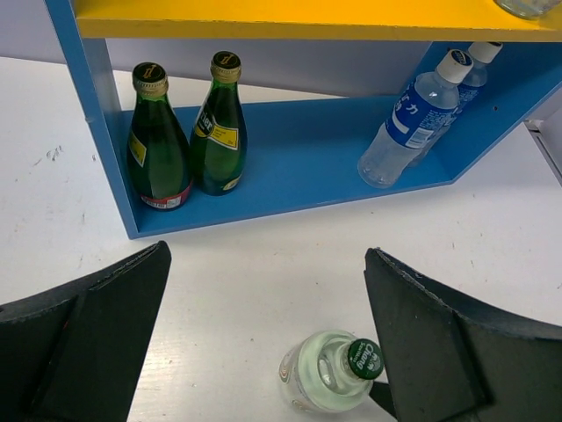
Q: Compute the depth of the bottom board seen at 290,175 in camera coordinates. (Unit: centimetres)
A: Around 50.4 centimetres.
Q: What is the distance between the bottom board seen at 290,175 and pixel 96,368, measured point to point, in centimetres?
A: Around 42.8 centimetres.
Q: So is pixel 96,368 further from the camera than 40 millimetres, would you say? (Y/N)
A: Y.
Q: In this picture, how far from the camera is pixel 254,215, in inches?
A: Around 18.1 inches.
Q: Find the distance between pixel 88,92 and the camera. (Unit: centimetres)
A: Around 22.5 centimetres.
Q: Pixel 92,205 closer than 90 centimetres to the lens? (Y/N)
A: Y.
